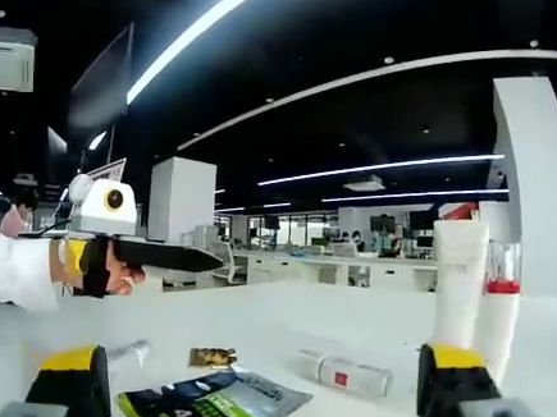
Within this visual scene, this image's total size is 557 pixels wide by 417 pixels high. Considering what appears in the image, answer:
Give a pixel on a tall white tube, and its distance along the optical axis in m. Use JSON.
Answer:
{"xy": [459, 280], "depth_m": 0.209}

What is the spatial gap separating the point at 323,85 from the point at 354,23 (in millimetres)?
978

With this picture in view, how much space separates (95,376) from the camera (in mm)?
65

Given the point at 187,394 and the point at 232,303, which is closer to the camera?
the point at 187,394

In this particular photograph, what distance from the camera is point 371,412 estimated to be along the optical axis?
192mm

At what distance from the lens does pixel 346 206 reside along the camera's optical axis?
5.514 metres

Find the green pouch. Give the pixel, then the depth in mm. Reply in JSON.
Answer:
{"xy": [206, 412], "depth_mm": 185}

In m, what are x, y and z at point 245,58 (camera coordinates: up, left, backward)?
(1.599, 0.324, -2.522)

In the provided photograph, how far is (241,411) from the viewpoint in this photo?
0.195 meters

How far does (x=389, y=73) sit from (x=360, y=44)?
0.550 m

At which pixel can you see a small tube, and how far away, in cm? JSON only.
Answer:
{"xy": [127, 352], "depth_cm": 24.3}

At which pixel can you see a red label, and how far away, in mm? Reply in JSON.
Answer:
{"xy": [342, 376], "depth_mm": 244}

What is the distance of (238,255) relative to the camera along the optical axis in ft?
11.696

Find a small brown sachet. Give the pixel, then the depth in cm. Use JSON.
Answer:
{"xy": [213, 357], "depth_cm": 32.1}

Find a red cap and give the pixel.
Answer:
[505,287]

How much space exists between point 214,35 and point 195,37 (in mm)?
400

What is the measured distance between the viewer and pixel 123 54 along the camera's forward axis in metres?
0.654

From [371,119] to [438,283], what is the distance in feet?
12.152

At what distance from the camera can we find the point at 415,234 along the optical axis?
4.759 m

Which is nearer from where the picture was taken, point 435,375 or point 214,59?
point 435,375

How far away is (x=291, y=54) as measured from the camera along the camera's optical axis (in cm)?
243.4

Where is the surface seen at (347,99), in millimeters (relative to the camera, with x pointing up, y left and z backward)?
(1382, -872, -3122)

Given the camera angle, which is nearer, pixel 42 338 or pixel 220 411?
pixel 220 411
